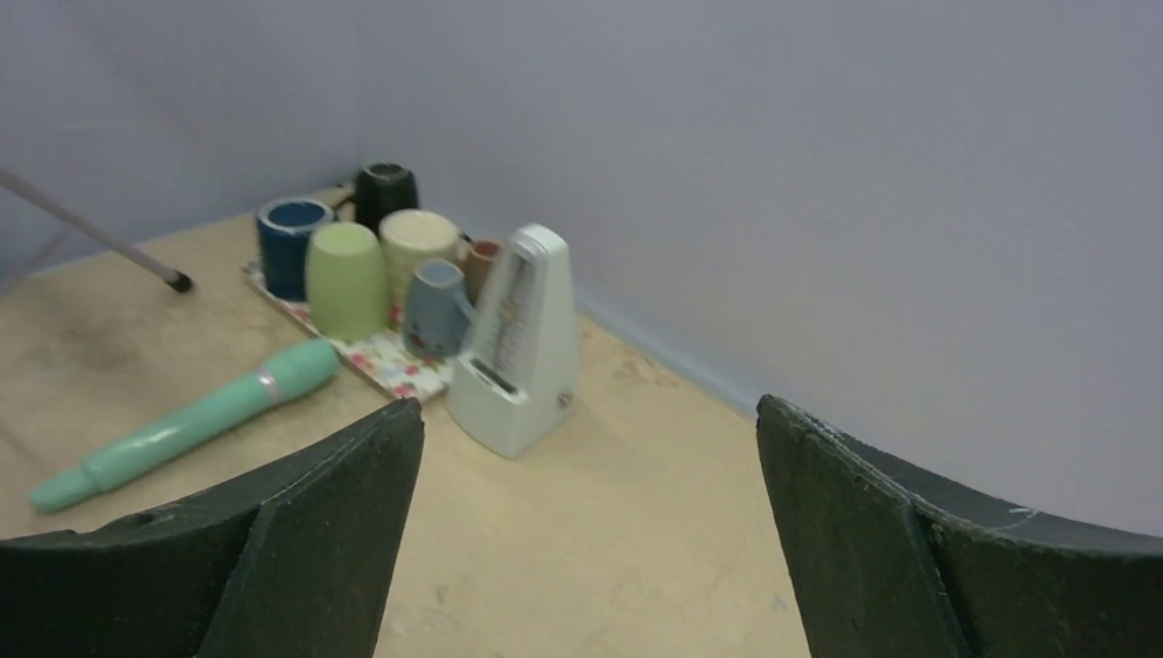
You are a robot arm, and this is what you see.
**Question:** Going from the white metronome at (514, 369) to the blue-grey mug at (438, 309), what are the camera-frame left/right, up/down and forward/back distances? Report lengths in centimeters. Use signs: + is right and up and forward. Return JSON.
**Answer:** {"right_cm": -8.5, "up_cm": 5.6, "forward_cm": 6.9}

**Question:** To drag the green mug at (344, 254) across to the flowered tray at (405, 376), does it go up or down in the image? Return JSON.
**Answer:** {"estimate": "down"}

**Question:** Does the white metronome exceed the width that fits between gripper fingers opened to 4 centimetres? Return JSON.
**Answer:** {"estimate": true}

